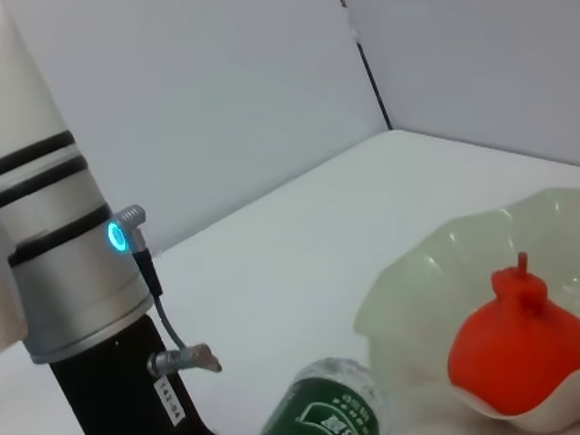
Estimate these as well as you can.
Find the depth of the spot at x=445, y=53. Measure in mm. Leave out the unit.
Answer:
831
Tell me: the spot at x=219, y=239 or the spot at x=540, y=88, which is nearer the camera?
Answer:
spot at x=540, y=88
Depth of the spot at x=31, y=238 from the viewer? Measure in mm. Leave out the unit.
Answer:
334
